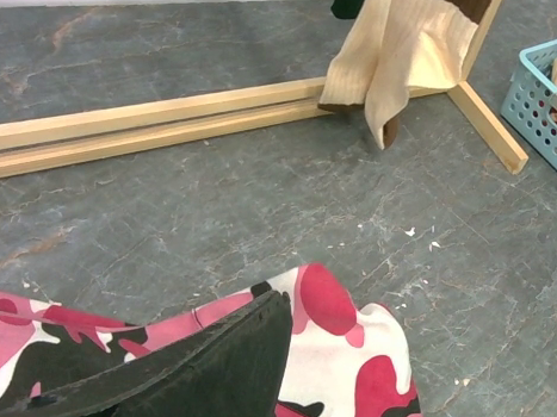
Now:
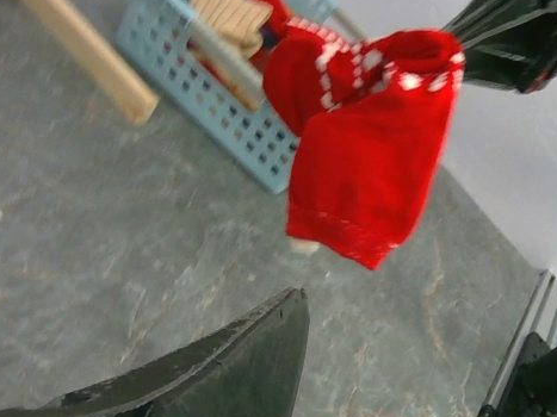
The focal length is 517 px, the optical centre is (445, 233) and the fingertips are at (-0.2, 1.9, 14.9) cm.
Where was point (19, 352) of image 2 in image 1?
[448, 335]
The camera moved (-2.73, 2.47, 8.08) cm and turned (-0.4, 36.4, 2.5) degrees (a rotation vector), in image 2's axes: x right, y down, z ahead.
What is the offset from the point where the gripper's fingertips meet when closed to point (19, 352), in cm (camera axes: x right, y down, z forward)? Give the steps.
Match in image 1: (448, 335)
Lens distortion: too large to triangulate
Depth by eye ≈ 26.1 cm
Right of the camera ≈ -21.8 cm
Down from the camera ≈ 6.1 cm
From the fingertips = (right, down, depth) - fingertips = (-21.8, 6.1, 26.1) - (-0.2, 1.9, 14.9) = (-21.6, 4.2, 11.2) cm
If I closed now, would that point be between the fingertips? no
